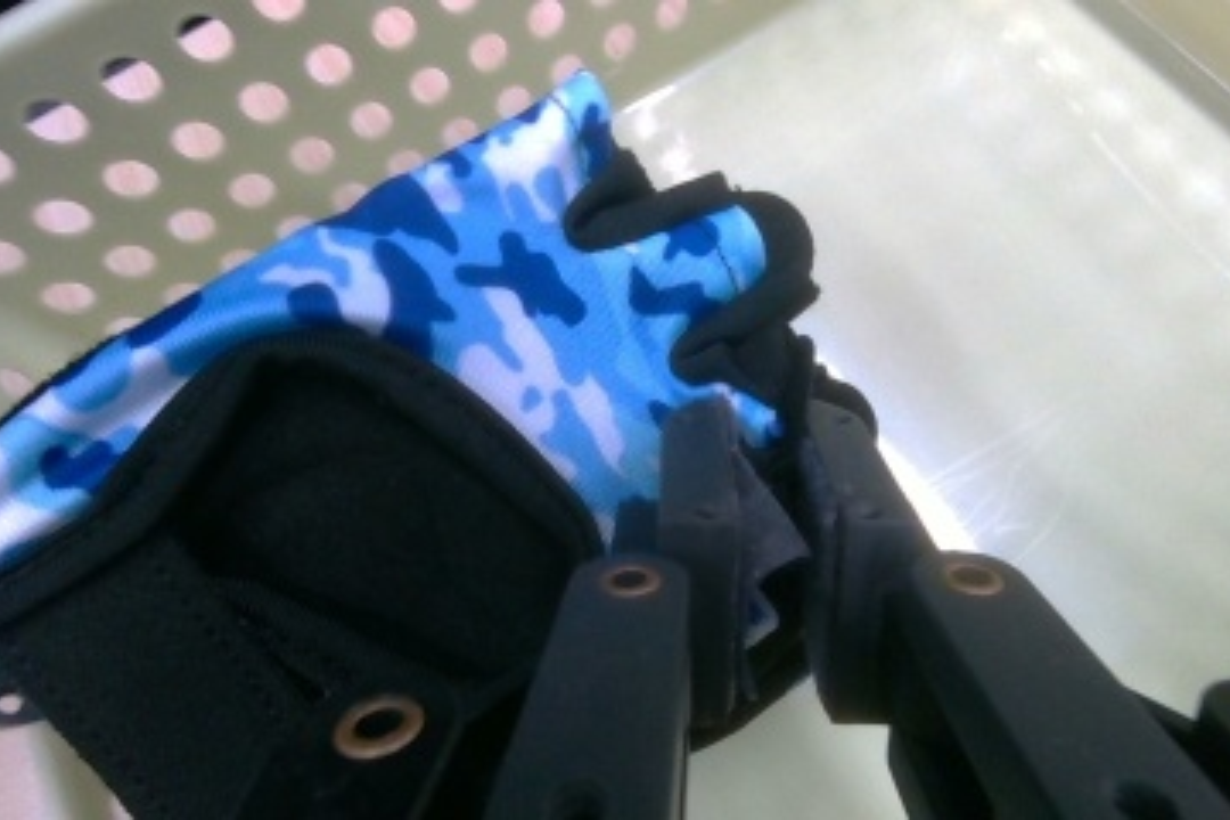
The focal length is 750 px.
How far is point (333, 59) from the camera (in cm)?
15.0
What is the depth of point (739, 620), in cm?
7.4
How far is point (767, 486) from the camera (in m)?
0.088
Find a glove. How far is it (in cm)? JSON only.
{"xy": [292, 503], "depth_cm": 8.4}
